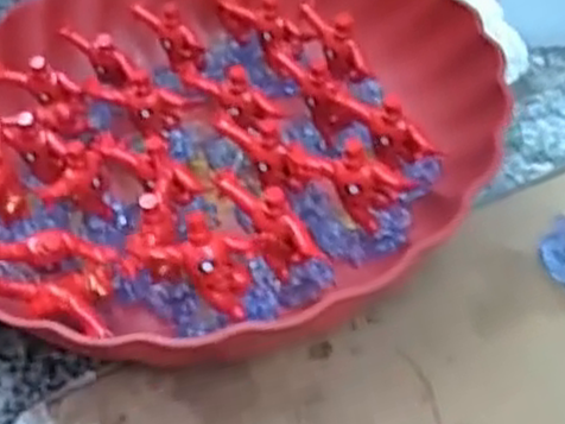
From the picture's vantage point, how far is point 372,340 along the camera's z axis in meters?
0.342

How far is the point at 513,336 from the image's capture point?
34.8 cm

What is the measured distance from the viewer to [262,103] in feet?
1.243

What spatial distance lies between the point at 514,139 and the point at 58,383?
0.235 m

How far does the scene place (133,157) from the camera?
1.170ft

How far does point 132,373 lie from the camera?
0.338 meters

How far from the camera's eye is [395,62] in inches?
17.06

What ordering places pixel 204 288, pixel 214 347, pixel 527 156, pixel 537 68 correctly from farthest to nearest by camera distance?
pixel 537 68 → pixel 527 156 → pixel 204 288 → pixel 214 347

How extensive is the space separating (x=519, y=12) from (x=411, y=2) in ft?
0.256

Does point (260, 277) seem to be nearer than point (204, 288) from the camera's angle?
No

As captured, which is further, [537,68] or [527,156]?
[537,68]

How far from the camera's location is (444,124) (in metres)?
0.398

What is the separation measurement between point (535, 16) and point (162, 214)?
24.4cm

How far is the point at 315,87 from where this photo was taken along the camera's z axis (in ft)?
1.241

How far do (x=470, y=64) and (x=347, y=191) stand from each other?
0.087 meters

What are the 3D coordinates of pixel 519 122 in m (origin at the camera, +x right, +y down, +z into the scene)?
(0.112, -0.043, 0.438)

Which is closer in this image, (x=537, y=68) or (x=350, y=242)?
(x=350, y=242)

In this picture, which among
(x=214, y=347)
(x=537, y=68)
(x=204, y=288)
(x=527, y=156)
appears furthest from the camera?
(x=537, y=68)

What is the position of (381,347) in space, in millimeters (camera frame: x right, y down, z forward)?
(36, 49, 339)

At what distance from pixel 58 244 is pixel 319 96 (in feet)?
0.411

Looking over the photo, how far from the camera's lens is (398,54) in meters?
0.434

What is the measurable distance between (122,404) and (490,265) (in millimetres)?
152

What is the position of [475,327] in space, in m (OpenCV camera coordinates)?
(0.072, 0.043, 0.350)
